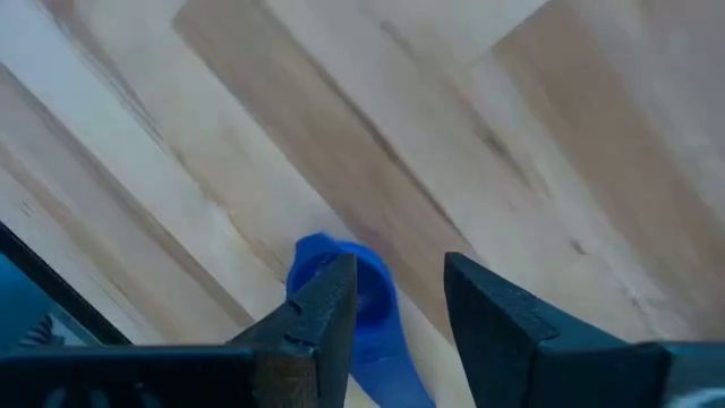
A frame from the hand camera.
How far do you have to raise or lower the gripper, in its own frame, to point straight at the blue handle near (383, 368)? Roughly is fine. down: 10 centimeters
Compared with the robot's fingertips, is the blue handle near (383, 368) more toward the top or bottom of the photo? bottom
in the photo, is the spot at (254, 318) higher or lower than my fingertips lower
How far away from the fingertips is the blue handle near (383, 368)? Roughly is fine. approximately 11 centimeters
